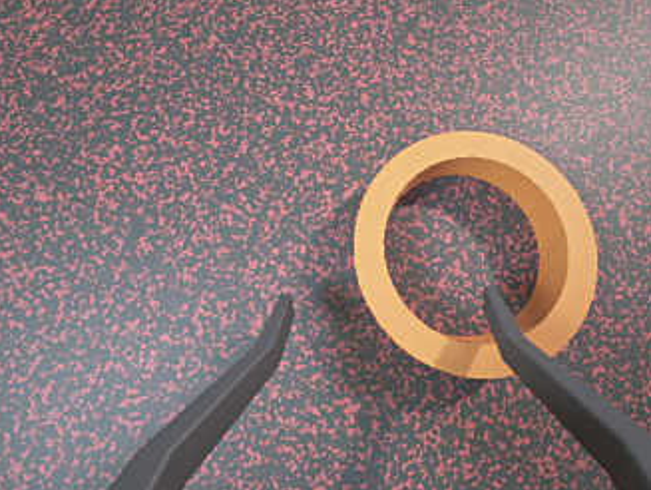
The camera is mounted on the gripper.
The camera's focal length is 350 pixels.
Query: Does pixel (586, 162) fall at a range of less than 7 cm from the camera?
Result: No
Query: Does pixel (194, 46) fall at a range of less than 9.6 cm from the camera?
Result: No
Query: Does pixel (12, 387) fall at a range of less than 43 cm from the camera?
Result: Yes
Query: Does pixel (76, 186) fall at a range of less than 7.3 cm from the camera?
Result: No
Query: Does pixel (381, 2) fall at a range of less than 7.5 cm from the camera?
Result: No
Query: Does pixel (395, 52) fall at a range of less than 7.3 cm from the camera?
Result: No
